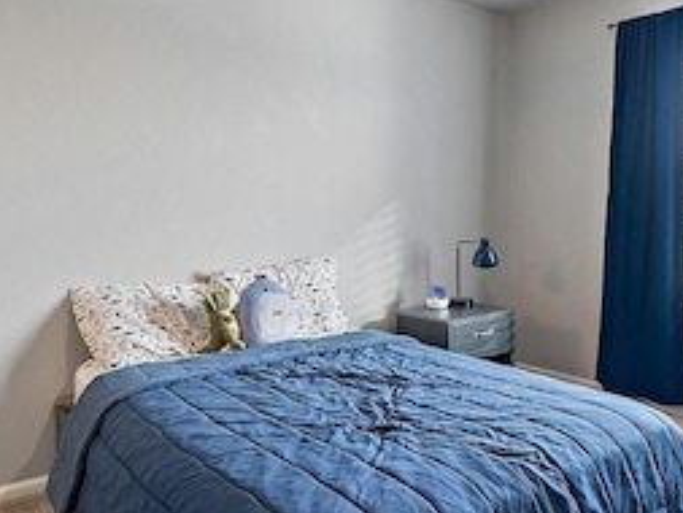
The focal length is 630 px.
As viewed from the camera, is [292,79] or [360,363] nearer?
[360,363]

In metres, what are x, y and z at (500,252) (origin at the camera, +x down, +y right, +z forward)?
(-0.04, 1.16, 4.27)

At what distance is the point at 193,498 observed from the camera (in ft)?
4.98

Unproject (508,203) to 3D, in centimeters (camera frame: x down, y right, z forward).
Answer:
(-38, 122, 425)

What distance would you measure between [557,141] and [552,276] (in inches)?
34.9

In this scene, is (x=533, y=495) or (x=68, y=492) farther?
(x=68, y=492)

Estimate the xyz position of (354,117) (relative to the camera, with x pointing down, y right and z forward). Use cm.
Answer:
(-81, 12, 359)

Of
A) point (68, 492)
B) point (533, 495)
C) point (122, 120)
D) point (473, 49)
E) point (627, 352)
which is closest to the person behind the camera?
point (533, 495)

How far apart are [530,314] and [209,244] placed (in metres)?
2.21

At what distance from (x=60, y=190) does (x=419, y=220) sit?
6.62 ft

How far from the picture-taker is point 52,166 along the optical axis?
9.13ft

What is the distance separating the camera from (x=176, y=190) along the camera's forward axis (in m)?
3.07

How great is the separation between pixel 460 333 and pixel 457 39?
76.4 inches

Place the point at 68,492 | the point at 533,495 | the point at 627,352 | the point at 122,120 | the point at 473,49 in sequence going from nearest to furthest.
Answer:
1. the point at 533,495
2. the point at 68,492
3. the point at 122,120
4. the point at 627,352
5. the point at 473,49

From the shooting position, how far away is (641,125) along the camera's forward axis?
3.32m

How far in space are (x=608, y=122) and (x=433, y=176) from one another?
3.71 ft

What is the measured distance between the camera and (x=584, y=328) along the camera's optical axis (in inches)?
149

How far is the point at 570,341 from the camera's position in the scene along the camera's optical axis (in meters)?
3.87

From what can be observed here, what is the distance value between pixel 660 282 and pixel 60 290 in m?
2.94

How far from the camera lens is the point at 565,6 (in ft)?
12.4

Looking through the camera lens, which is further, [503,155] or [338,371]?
[503,155]

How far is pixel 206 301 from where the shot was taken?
9.39 ft

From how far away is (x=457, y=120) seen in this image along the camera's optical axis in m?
4.04
